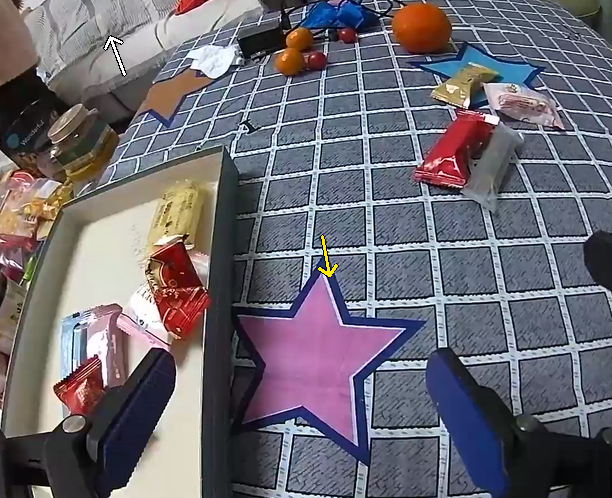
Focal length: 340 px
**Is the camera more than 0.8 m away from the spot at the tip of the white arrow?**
yes

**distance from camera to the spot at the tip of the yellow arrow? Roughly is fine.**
0.22 m

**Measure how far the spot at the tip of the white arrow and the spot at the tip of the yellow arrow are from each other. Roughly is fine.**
2.04 m

